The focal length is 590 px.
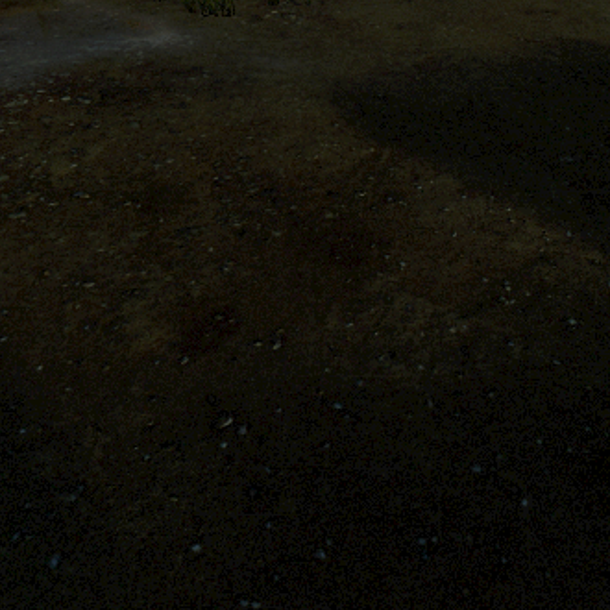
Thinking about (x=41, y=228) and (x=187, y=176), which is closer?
(x=41, y=228)

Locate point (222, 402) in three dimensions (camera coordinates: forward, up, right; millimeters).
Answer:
(3798, -606, -502)

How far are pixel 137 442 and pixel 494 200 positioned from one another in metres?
3.75

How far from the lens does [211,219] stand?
5.29m

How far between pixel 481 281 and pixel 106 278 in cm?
292

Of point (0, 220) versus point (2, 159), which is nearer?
point (0, 220)

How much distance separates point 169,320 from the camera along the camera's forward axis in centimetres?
433

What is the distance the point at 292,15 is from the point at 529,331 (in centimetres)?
810

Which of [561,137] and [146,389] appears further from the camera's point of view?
[561,137]

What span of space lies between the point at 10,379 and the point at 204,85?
192 inches

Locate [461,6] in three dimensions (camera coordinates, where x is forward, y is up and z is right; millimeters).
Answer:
(10726, 5633, 2956)

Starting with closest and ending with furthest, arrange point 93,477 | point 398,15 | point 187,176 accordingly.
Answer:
point 93,477 → point 187,176 → point 398,15

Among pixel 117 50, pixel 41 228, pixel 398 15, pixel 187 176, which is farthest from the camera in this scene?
pixel 398 15

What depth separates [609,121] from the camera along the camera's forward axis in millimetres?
7020

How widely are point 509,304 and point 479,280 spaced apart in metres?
0.34

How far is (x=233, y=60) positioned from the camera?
8.31 metres

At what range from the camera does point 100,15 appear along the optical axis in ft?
32.7

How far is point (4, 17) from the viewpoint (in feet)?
32.1

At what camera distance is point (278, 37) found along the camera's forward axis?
9153mm

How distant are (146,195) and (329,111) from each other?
2496mm

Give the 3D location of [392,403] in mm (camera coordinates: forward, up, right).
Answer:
(3738, -626, 564)

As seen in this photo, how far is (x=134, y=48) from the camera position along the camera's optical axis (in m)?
8.58

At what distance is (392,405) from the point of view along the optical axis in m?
3.73
